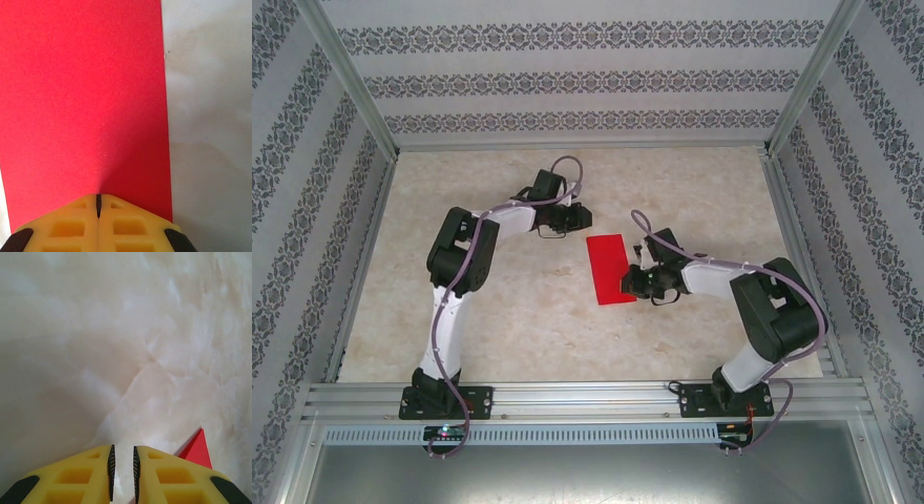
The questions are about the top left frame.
to point at the red paper @ (72, 99) how must the gripper move in left right and up down
[meters] Roughly is fine. left: 0.01 metres, up: 0.04 metres
How far forward is the red paper @ (72, 99), measured from the fingertips along where the gripper points? [meters] Roughly is fine. 0.02 metres
